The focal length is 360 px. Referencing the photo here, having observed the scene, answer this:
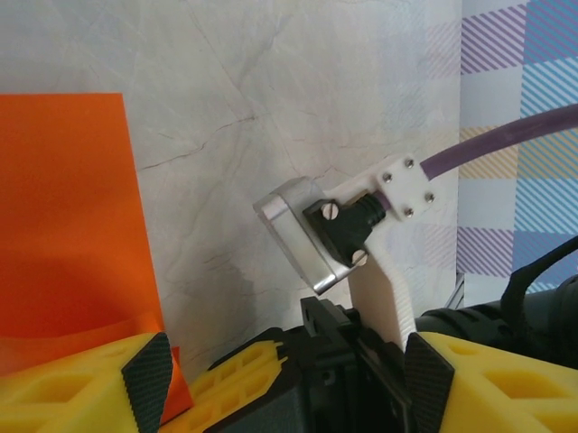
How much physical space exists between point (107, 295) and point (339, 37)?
0.215 m

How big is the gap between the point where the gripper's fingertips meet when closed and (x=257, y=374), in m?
0.050

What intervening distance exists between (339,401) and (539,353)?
77 millimetres

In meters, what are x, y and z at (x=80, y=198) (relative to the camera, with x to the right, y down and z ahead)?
(-0.062, -0.006, 0.108)

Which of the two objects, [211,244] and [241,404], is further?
[211,244]

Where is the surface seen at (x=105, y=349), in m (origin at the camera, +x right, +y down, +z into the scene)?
(-0.040, 0.030, 0.079)

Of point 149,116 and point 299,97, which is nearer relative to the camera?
point 149,116

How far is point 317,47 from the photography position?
219mm

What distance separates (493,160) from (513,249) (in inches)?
6.10

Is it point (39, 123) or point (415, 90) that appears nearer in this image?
point (39, 123)

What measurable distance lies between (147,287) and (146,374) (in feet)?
0.197

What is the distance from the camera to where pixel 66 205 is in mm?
105

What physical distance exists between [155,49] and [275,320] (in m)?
0.150

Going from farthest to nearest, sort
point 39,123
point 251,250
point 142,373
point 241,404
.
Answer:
point 251,250, point 241,404, point 39,123, point 142,373

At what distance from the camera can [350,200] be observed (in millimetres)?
117

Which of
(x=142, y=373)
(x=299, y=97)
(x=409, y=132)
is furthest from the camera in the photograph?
(x=409, y=132)

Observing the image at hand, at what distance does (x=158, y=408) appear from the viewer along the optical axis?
86 millimetres

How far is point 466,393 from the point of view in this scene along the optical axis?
0.064m

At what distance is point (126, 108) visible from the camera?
0.126 meters

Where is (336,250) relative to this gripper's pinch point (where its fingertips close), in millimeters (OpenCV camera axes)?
(16, -24, 23)

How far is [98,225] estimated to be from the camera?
0.113 m

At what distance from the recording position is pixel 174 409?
0.131 meters

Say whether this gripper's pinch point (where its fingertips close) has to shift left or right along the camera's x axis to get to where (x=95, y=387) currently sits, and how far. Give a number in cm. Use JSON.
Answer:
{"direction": "left", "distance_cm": 3.5}

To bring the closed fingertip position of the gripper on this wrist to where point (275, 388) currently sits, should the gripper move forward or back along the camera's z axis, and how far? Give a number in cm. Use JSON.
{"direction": "forward", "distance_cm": 2.9}

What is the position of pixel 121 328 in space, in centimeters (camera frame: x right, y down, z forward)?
(-5.7, 3.9, 12.3)

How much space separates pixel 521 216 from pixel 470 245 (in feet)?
0.305

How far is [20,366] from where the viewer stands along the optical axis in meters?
0.099
